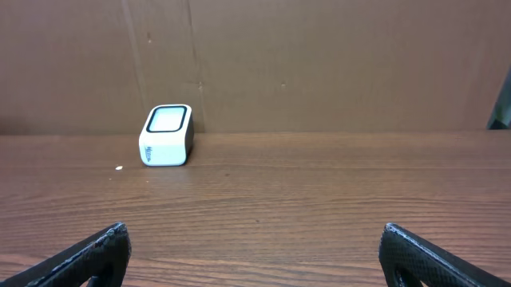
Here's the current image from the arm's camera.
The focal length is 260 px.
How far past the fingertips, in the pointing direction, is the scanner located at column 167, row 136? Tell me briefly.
About 38.0 cm along the axis.

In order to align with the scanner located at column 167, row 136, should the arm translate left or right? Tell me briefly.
Left, that's it.

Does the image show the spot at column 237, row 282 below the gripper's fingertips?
Yes.

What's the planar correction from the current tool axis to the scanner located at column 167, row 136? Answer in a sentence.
You'd move 16.7 cm left and 12.4 cm down.

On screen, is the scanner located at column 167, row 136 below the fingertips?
No.

